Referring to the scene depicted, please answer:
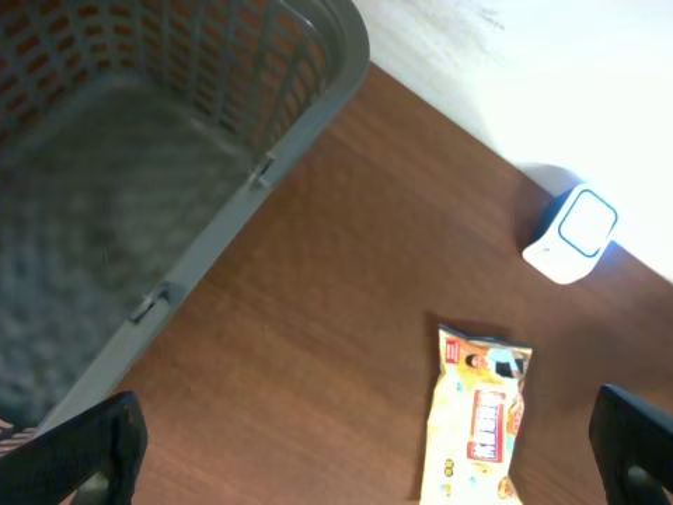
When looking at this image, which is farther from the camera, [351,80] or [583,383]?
[583,383]

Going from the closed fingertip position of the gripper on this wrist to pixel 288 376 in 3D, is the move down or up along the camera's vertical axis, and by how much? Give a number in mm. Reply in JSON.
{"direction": "down", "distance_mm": 110}

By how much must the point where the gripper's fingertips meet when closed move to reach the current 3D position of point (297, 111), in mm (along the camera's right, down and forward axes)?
(-43, -172, 355)

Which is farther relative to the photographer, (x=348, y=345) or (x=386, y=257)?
(x=386, y=257)

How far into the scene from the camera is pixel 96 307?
0.474 metres

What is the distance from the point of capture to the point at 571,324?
0.662 m

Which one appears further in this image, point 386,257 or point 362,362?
point 386,257

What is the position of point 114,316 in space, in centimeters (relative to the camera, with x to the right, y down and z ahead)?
(-22.3, 6.5, 47.6)

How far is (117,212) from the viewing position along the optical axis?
0.507m

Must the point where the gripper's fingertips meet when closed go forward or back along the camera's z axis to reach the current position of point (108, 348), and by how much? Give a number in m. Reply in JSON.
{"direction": "forward", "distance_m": 0.145}

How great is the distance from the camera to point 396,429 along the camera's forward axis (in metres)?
0.547

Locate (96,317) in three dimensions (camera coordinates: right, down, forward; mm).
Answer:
(-239, 65, 471)

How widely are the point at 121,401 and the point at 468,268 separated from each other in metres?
0.598

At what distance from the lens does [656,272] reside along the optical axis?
0.740m

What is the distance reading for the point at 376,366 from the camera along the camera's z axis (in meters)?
0.563

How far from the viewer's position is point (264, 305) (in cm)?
54.9

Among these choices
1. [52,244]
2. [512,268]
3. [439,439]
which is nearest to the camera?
[52,244]

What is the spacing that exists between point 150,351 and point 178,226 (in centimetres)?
13.8

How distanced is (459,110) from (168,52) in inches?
16.43

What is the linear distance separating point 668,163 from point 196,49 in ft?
1.980

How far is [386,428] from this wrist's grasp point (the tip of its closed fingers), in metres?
0.487

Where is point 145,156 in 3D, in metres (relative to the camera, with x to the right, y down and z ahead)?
(-0.216, -0.109, 0.534)

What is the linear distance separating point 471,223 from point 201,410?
1.439ft

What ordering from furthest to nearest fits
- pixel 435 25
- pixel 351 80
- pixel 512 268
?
pixel 512 268 > pixel 435 25 > pixel 351 80

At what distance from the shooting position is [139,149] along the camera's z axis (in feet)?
1.755

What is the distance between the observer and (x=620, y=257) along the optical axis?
0.726 m

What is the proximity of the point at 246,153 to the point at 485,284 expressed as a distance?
37.3 cm
